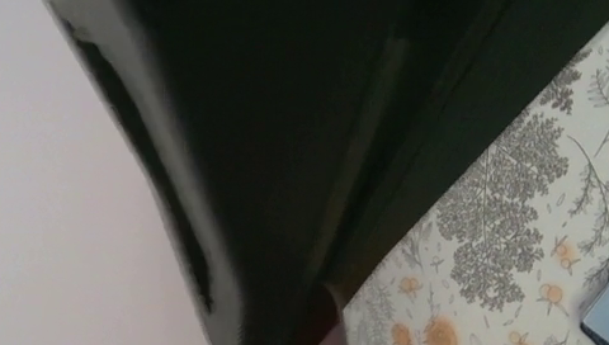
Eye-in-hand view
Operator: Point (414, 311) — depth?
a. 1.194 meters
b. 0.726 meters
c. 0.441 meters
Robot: c.
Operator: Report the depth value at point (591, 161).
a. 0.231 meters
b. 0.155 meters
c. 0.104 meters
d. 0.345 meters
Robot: d.
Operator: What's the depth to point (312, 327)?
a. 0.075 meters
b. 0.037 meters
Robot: a.
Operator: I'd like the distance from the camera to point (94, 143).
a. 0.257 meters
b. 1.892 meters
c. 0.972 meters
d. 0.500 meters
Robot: d.
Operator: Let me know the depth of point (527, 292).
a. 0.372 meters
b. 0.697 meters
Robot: a.
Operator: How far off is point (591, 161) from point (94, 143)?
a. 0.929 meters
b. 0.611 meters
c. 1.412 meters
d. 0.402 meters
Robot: d.
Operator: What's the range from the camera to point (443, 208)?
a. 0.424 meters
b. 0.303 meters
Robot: a.
